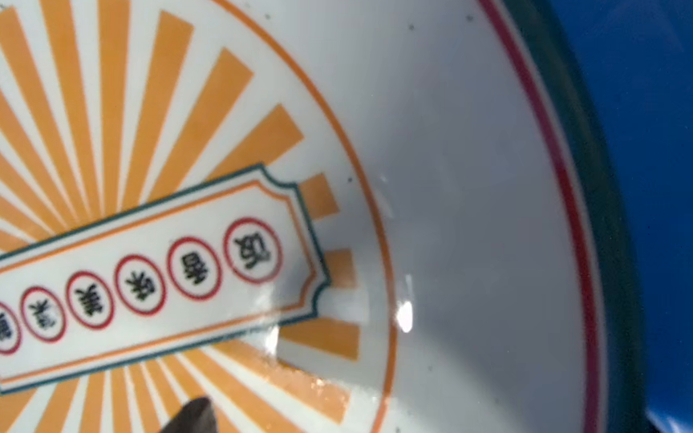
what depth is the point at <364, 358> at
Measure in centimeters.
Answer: approximately 10.3 cm
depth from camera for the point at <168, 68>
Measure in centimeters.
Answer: approximately 10.0 cm
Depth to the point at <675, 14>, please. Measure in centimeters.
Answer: approximately 7.7 cm
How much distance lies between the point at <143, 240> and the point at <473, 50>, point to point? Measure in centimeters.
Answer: approximately 7.6 cm
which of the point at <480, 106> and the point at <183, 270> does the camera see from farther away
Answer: the point at <183, 270>
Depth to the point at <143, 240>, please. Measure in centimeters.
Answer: approximately 11.5 cm
